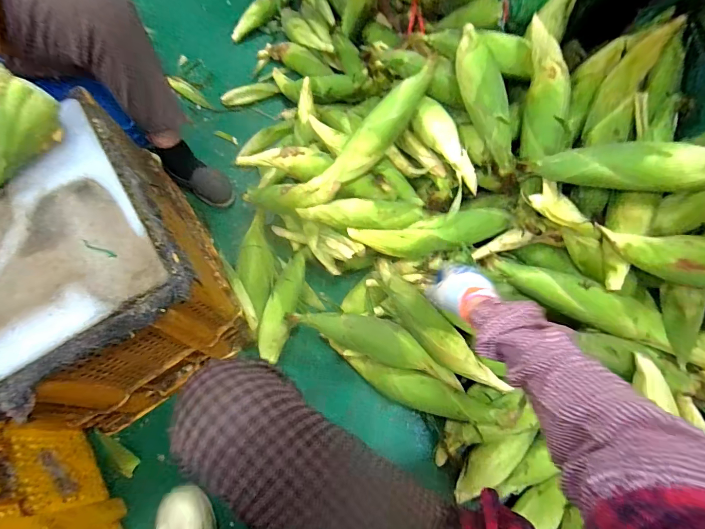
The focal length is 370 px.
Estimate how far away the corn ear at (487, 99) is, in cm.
67.8
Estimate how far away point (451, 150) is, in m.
0.703
